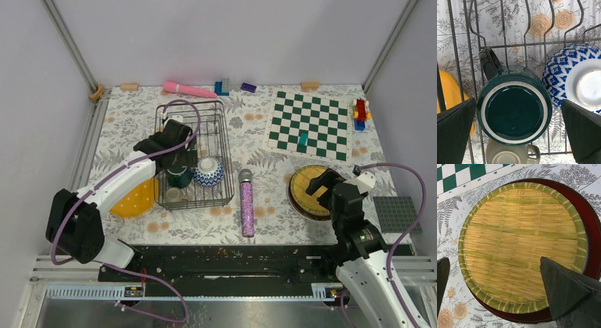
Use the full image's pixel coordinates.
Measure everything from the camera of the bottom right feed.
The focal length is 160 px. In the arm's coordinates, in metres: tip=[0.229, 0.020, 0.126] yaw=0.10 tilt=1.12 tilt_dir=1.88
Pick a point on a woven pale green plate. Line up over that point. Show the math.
Woven pale green plate: pixel (522, 243)
Going straight down, the gripper lands at: (518, 265)
Offset right in the image ≈ 0.006 m
Offset up in the image ≈ 0.030 m
Image right, in the arm's axes = (cos(yaw), sin(yaw)) = (cos(0.10), sin(0.10)) = (0.995, 0.100)
Image up, in the arm's axes = (-sin(yaw), cos(yaw)) = (-0.100, 0.995)
Move = offset right · image right + offset up · image up = 0.006 · (0.995, 0.100) + 0.030 · (-0.100, 0.995) = (0.003, 0.030) m
New position = tip + move = (0.229, 0.020) + (0.003, 0.030) = (0.232, 0.050) m
Distance to move = √(0.003² + 0.030²) = 0.030 m
Already lined up (within 0.02 m)? 0.030 ≥ 0.02, so no
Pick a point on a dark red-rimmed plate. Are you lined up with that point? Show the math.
Dark red-rimmed plate: pixel (595, 243)
Going straight down, the gripper lands at: (518, 265)
Offset right in the image ≈ 0.096 m
Offset up in the image ≈ 0.023 m
Image right, in the arm's axes = (cos(yaw), sin(yaw)) = (cos(0.10), sin(0.10)) = (0.995, 0.100)
Image up, in the arm's axes = (-sin(yaw), cos(yaw)) = (-0.100, 0.995)
Move = offset right · image right + offset up · image up = 0.096 · (0.995, 0.100) + 0.023 · (-0.100, 0.995) = (0.093, 0.032) m
New position = tip + move = (0.229, 0.020) + (0.093, 0.032) = (0.322, 0.052) m
Distance to move = √(0.093² + 0.032²) = 0.098 m
Lined up (within 0.02 m)? 0.098 ≥ 0.02, so no
